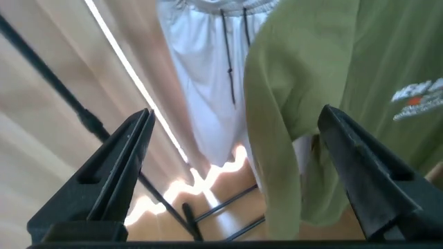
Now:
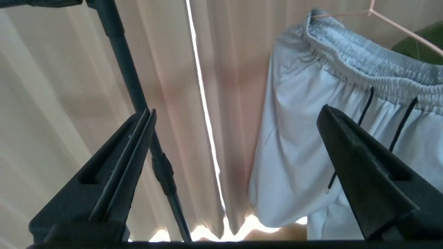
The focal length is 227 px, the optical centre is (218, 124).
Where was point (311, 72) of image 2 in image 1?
[186, 16]
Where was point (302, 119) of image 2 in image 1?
[196, 57]
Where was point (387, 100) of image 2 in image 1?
[233, 16]
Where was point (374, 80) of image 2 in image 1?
[218, 3]
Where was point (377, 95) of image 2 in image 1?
[227, 14]
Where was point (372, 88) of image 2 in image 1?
[221, 10]
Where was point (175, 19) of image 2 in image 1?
out of view
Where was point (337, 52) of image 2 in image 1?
out of view
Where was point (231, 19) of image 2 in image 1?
out of view
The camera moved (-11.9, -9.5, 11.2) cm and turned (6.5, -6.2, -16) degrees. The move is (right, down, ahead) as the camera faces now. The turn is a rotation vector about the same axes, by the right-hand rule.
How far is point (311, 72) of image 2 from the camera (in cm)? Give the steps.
In image 1: (186, 16)
Lens distortion: small
With the camera's turn undone = (186, 16) rotated by (-6.5, 6.2, 16) degrees = (237, 45)
Disparity in x = 237 − 311 = -74 px
Pixels from centre = 237 − 218 = 19 px
Depth = (focal length × move right − pixels from centre × move ahead) ÷ disparity = (227 × (-11.9) − 19 × 11.2) ÷ (-74) = (-2701.3 − 212.8) ÷ (-74) = -2914.1 ÷ (-74) = 39.4 cm
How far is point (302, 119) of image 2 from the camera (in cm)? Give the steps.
In image 1: (196, 57)
Lens distortion: small
With the camera's turn undone = (196, 57) rotated by (-6.5, 6.2, 16) degrees = (236, 84)
Disparity in x = 236 − 302 = -66 px
Pixels from centre = 236 − 218 = 18 px
Depth = (focal length × move right − pixels from centre × move ahead) ÷ disparity = (227 × (-11.9) − 18 × 11.2) ÷ (-66) = (-2701.3 − 201.6) ÷ (-66) = -2902.9 ÷ (-66) = 44.0 cm
